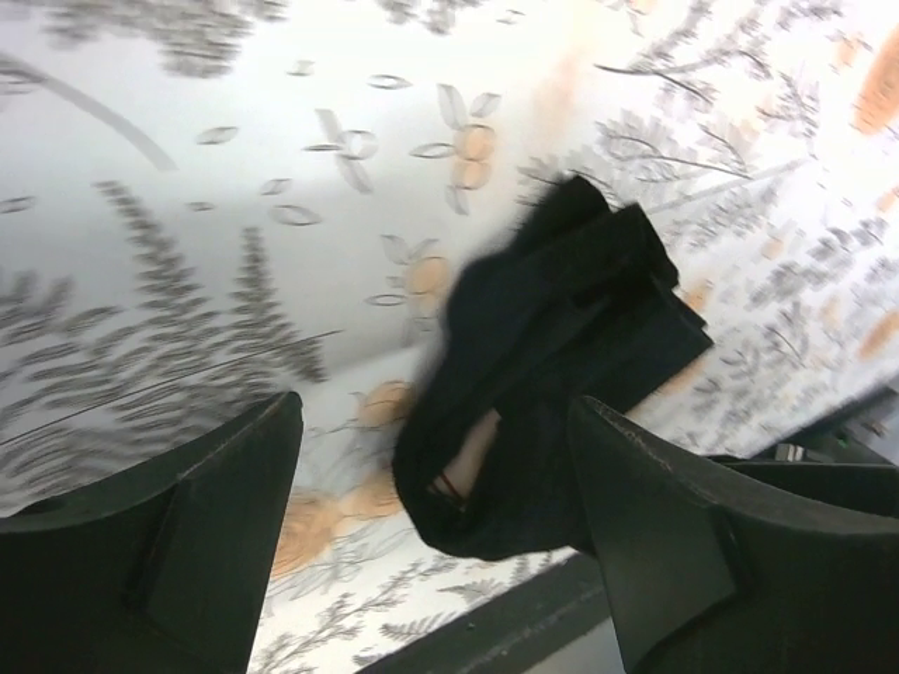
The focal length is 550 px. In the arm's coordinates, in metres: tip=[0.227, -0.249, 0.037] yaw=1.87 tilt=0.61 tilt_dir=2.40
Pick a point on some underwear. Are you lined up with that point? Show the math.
Underwear: pixel (555, 351)
Where the gripper would land if it went straight down: (398, 369)
Gap right in the picture ≈ 0.044 m
Gap up in the picture ≈ 0.002 m
Picture right, in the arm's axes = (cos(yaw), sin(yaw)) = (cos(1.87), sin(1.87)) = (-0.295, 0.956)
Picture up, in the arm's axes = (-sin(yaw), cos(yaw)) = (-0.956, -0.295)
Move = gap right × picture right + gap up × picture up = 0.044 × (-0.295, 0.956) + 0.002 × (-0.956, -0.295) = (-0.015, 0.041) m
New position = tip + move = (0.227, -0.249) + (-0.015, 0.041) = (0.212, -0.208) m
Distance to move = √((-0.015)² + 0.041²) = 0.044 m
Lined up (within 0.02 m)? 0.044 ≥ 0.02, so no
